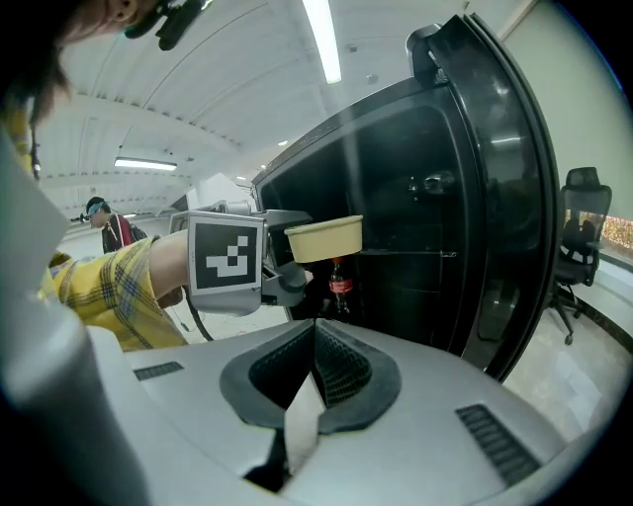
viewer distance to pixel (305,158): 18.3 centimetres
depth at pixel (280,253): 31.4 centimetres
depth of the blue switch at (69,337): can't see any blue switch
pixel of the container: (325,238)
